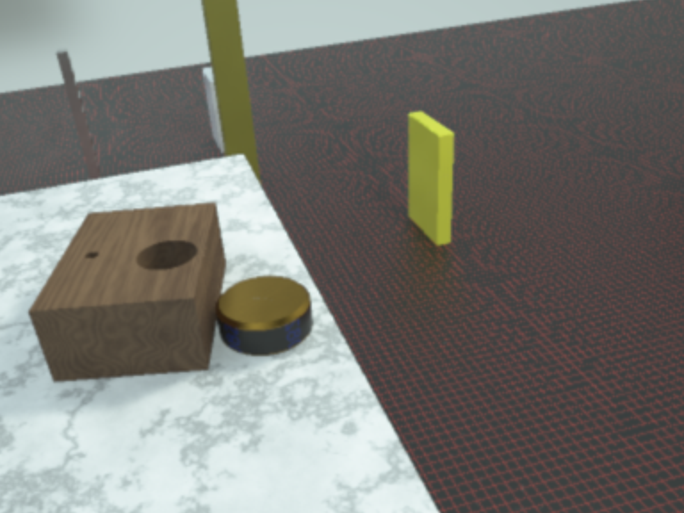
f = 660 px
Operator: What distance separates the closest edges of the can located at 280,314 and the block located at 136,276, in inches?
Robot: 0.2 in
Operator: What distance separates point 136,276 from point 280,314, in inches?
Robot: 4.9 in
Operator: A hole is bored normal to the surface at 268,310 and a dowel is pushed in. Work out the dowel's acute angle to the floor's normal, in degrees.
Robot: 0 degrees
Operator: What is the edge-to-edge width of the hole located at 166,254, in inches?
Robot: 2.1 in
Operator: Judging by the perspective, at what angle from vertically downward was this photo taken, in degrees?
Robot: 61 degrees
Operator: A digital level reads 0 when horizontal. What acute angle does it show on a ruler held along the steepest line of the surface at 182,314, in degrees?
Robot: 90 degrees
